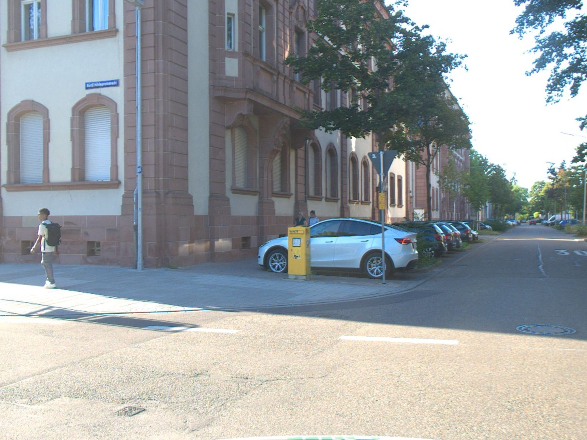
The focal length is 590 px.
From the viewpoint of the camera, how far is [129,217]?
56.6ft

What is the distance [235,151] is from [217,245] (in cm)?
376

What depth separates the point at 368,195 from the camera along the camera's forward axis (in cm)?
3912

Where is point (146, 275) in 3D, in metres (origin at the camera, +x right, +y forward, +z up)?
(-3.77, 15.27, -1.35)

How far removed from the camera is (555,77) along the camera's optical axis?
1949 cm

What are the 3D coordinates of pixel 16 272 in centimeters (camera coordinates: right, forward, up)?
(-761, 1640, -139)

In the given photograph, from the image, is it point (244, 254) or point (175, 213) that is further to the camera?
point (244, 254)

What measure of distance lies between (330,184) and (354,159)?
4734 millimetres

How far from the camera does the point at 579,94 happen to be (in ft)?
69.5

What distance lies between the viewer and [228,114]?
67.1 ft

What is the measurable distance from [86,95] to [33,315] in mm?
9511

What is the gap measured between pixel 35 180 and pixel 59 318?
11.1 m

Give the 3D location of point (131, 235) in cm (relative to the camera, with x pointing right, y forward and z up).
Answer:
(-468, 1720, -44)

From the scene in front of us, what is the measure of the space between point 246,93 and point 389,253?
7655mm

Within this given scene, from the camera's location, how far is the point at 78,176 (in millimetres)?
18316

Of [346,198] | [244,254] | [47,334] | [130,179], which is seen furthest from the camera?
[346,198]

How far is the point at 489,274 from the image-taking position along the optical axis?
16.7 metres

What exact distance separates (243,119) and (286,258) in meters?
6.78

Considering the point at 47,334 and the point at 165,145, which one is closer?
the point at 47,334

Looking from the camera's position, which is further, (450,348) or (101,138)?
(101,138)

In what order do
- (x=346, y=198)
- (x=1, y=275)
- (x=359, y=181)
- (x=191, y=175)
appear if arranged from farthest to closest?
(x=359, y=181), (x=346, y=198), (x=191, y=175), (x=1, y=275)

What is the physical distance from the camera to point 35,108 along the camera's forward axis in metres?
19.1

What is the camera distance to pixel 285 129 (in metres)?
23.5
